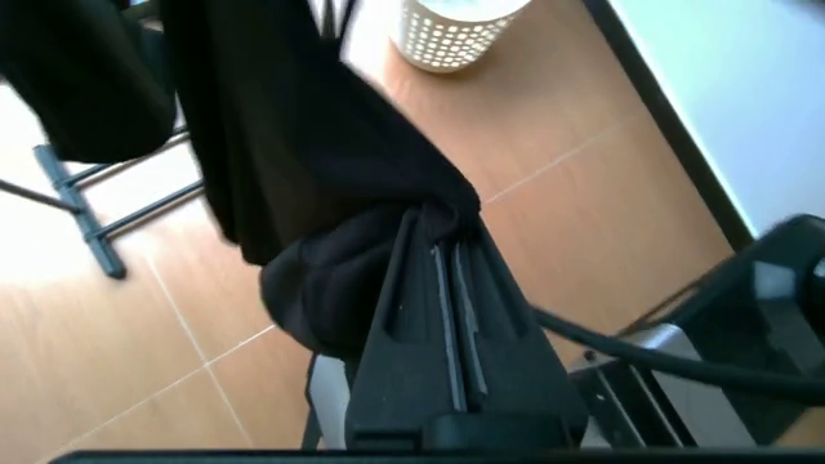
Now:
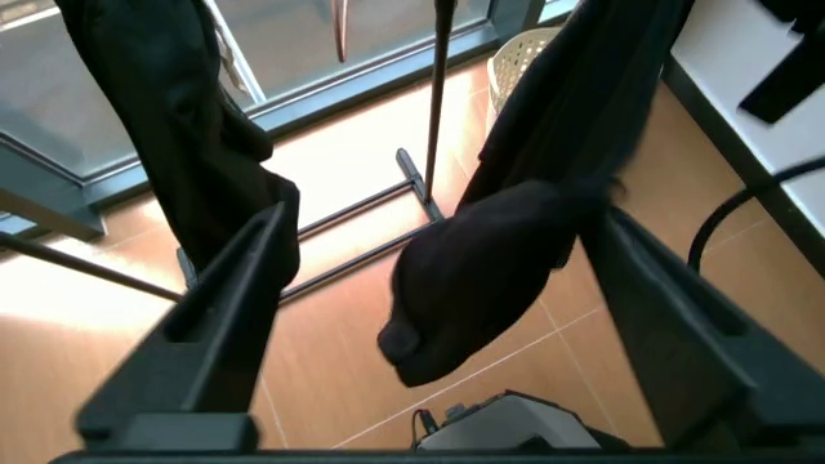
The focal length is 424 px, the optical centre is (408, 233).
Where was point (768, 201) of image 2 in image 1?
[647, 94]
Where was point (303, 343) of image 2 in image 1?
[203, 243]
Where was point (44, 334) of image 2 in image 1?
out of view
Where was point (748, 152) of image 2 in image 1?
[634, 46]
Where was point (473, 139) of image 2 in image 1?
[376, 24]
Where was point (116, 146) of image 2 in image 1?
out of view
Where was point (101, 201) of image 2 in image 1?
out of view
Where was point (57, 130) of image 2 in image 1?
out of view
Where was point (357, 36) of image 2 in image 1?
out of view
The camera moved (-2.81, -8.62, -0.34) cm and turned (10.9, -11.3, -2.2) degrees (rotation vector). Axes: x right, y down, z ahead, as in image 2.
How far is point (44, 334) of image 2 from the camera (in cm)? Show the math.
Match in image 1: out of view, so can't triangulate
Estimated depth ≈ 132.4 cm
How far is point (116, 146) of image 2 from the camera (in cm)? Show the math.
Match in image 1: out of view, so can't triangulate
Estimated depth ≈ 139.4 cm
